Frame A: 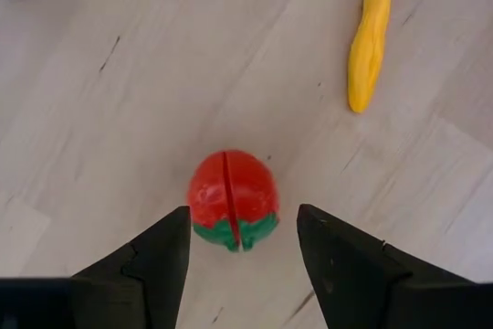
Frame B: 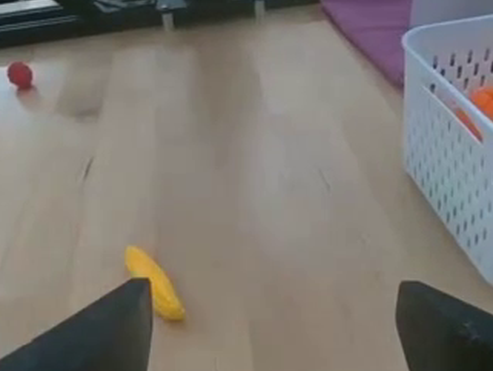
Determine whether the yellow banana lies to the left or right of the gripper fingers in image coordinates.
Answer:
left
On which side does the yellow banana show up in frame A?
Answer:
right
